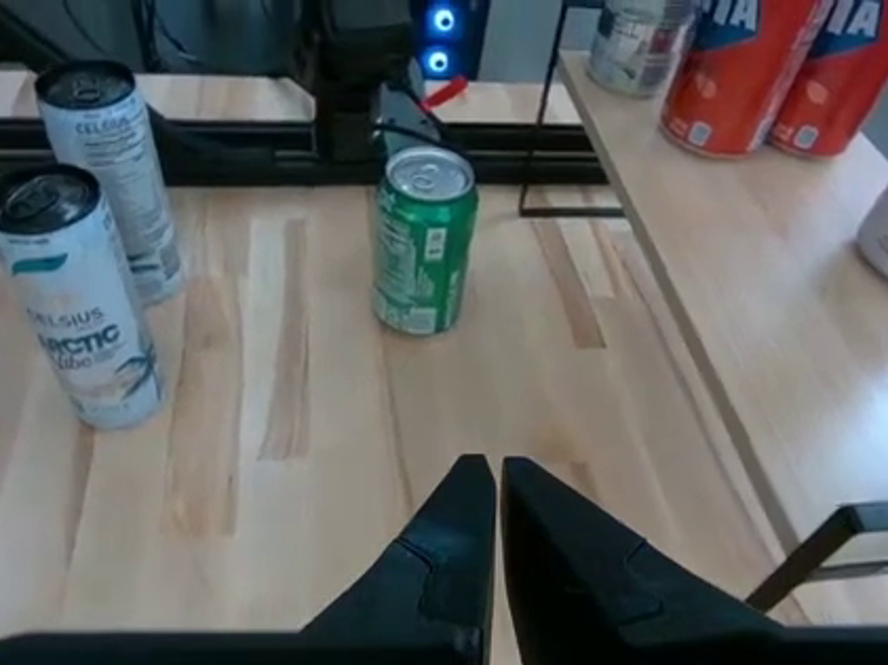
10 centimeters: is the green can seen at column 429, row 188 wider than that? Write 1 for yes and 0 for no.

0

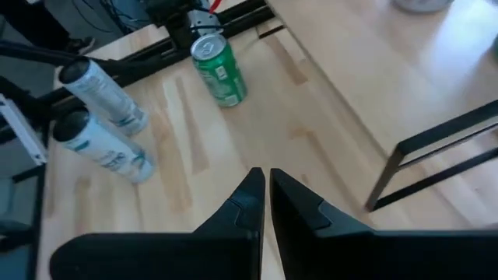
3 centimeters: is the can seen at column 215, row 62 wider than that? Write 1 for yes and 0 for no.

1

